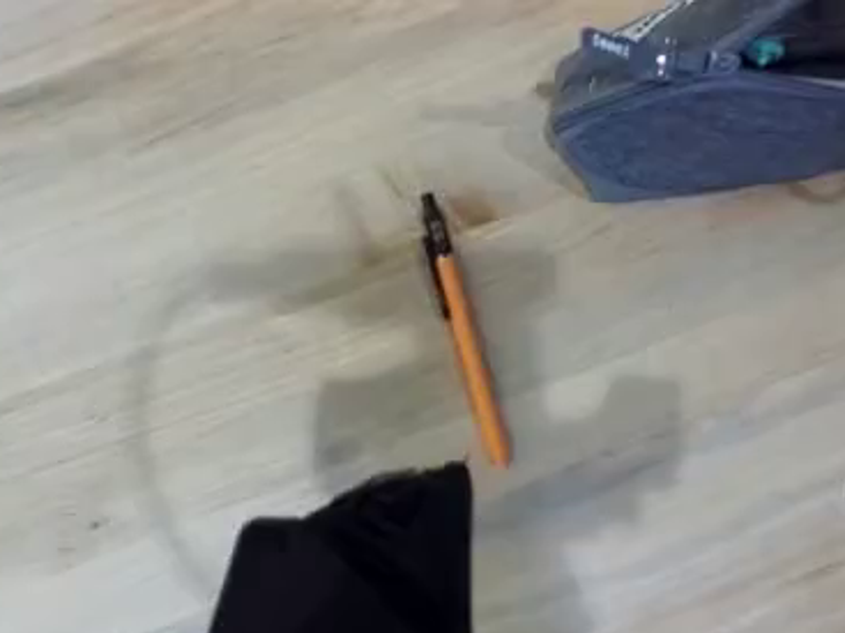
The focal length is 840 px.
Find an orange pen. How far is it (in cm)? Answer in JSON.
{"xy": [466, 334], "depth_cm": 43.6}
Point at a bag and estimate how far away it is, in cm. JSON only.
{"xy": [793, 116], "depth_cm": 37.2}
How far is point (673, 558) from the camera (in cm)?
47.1
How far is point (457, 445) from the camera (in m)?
0.449
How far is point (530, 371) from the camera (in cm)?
45.1
